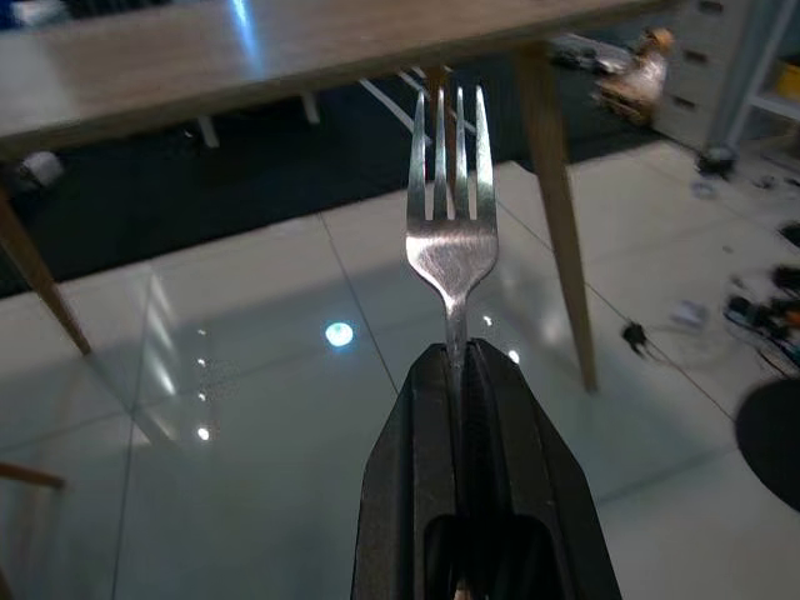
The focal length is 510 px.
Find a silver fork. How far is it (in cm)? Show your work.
Position in the image: (451, 253)
Edges: (406, 247), (496, 241)
Apparent size = sqrt((496 - 406)^2 + (247 - 241)^2) = 90 px
Real size: about 2.2 cm
Depth = focal length * real size / apparent size = 510 * 2.2 / 90 = 12.5 cm
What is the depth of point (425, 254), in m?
0.12
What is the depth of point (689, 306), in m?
1.10
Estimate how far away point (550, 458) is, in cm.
7.6
